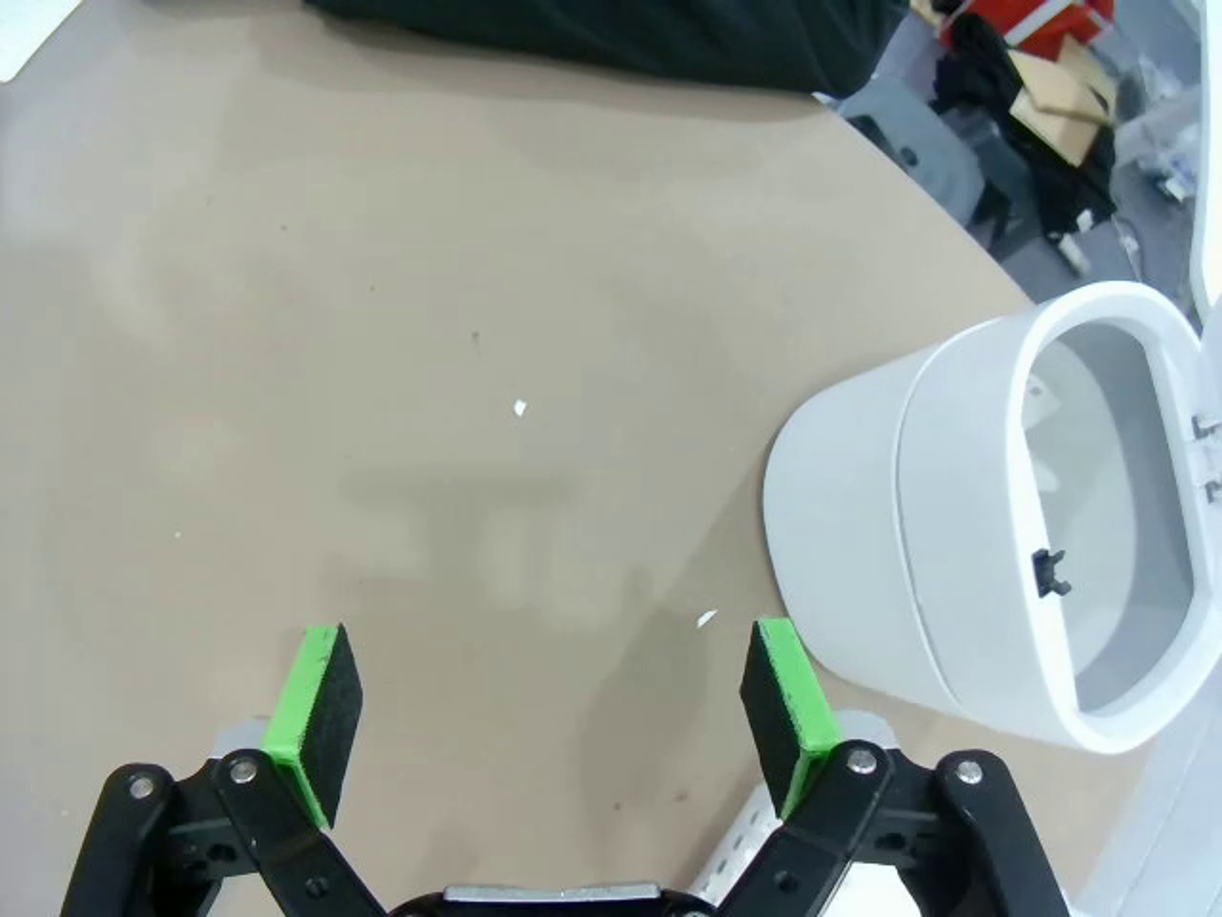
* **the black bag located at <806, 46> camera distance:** 27 centimeters.
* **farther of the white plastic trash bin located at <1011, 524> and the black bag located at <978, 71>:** The black bag.
